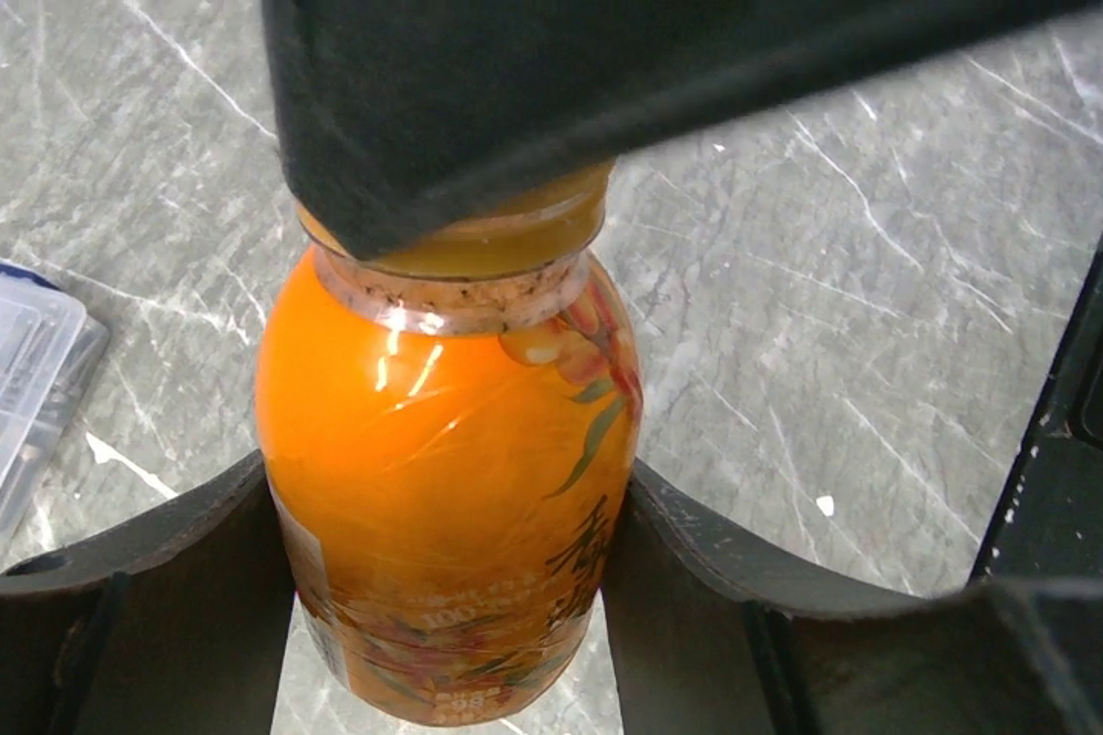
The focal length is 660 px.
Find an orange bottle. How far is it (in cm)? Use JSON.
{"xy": [451, 397], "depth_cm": 8.1}
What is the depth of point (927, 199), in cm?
38.6
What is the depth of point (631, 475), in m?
0.114
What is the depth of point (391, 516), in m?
0.088
